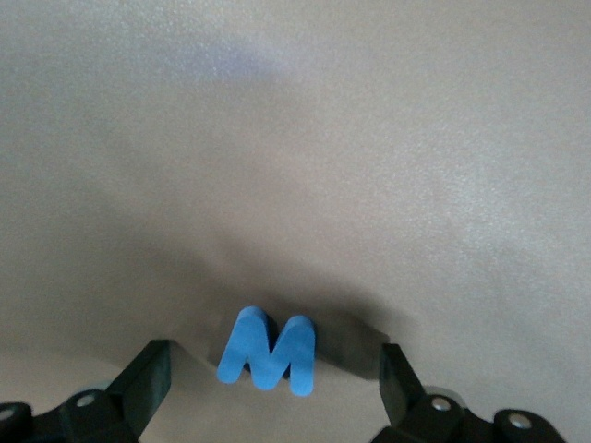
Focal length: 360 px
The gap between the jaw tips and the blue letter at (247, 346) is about 33 millimetres.
